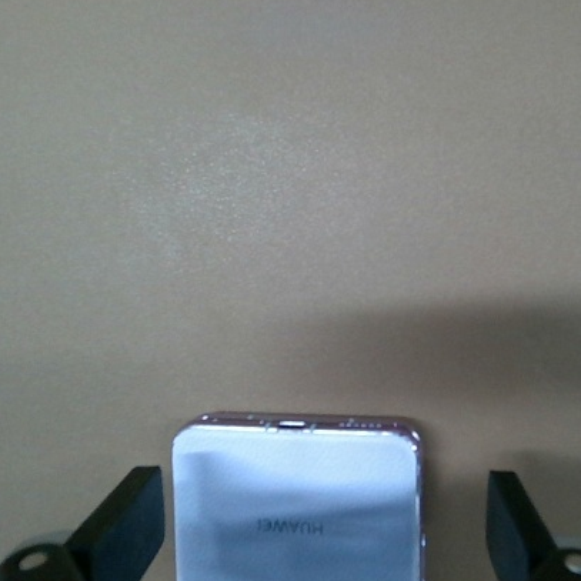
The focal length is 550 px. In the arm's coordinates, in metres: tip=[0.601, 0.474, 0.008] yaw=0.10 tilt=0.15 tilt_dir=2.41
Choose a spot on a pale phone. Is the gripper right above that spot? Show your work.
Pale phone: at (296, 526)
Where the gripper would land: (331, 484)
Gap right in the picture ≈ -0.010 m
Gap up in the picture ≈ -0.012 m
Picture right, in the arm's axes = (cos(yaw), sin(yaw)) = (cos(0.10), sin(0.10)) = (0.995, 0.100)
Picture up, in the arm's axes = (-sin(yaw), cos(yaw)) = (-0.100, 0.995)
Move = gap right × picture right + gap up × picture up = -0.010 × (0.995, 0.100) + (-0.012) × (-0.100, 0.995) = (-0.009, -0.013) m
Target = tip + move = (0.601, 0.474) + (-0.009, -0.013) = (0.592, 0.461) m
Length of the move = √((-0.009)² + (-0.013)²) = 0.016 m
Lined up (within 0.02 m)? 0.016 < 0.02, so yes
